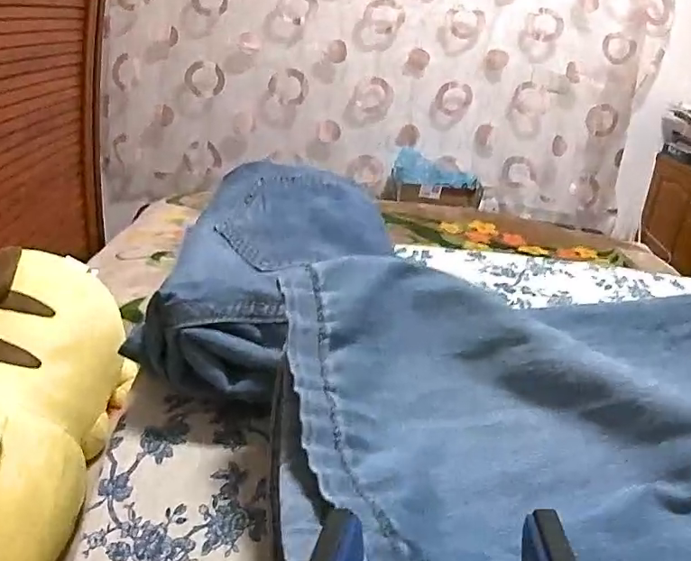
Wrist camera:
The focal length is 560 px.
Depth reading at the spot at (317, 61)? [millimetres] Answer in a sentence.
The range from the camera to the spot at (317, 61) is 2004 mm.

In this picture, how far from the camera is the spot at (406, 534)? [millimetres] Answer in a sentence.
From where the picture was taken, the spot at (406, 534) is about 171 mm away.

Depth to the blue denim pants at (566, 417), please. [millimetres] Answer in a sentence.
The blue denim pants at (566, 417) sits 235 mm from the camera.

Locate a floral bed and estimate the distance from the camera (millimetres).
(178, 507), 225 mm

